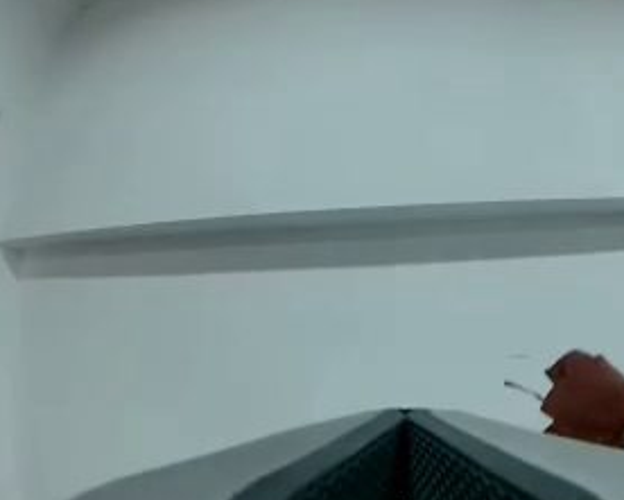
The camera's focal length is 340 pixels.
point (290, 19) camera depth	1372 millimetres
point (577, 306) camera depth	916 millimetres
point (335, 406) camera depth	1037 millimetres
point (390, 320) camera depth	1072 millimetres
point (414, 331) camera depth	1040 millimetres
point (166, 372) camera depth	1208 millimetres
